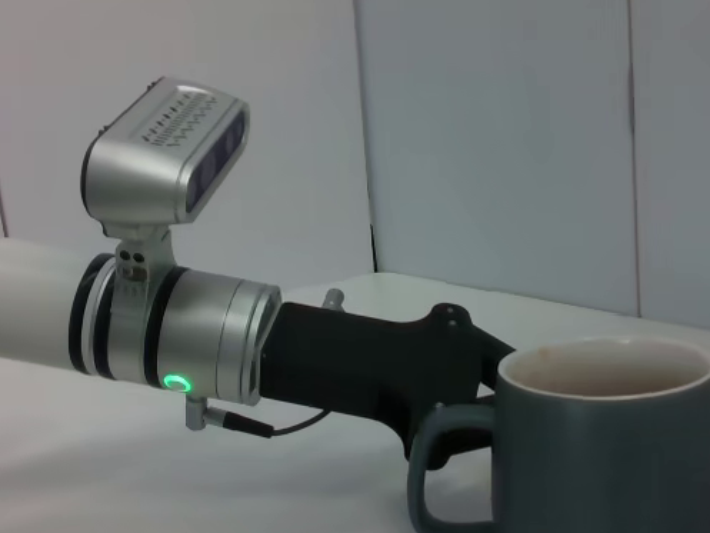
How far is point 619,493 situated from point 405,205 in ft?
2.295

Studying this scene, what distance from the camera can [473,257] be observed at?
88.7 centimetres

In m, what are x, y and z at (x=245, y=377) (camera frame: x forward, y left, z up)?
(0.389, 0.050, -0.050)

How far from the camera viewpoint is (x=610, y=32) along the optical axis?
688 mm

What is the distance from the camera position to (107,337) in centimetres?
39.1

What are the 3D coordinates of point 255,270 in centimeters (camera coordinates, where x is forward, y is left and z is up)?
(95.1, 11.0, -0.5)

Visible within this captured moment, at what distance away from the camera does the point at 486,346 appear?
39.7 centimetres

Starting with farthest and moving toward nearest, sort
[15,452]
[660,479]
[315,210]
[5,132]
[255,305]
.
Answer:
[315,210] > [5,132] > [15,452] > [255,305] > [660,479]

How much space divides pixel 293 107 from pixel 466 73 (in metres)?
0.206

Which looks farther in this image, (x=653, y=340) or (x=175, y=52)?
(x=175, y=52)

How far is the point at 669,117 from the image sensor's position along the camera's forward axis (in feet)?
2.160

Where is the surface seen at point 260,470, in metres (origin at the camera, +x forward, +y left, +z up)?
(0.483, 0.053, -0.115)

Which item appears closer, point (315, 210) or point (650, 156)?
point (650, 156)

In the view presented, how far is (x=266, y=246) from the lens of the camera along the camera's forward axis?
3.132 ft

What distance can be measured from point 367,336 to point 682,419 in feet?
0.498

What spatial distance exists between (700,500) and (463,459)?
19.4 centimetres

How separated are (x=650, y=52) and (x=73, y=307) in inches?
18.73

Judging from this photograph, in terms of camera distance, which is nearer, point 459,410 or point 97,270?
point 459,410

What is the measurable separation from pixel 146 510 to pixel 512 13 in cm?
53.9

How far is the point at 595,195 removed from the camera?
0.735 m

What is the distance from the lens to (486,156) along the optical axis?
0.839m

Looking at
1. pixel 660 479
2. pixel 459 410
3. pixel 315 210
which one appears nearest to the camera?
pixel 660 479

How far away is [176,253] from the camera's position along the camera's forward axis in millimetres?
897
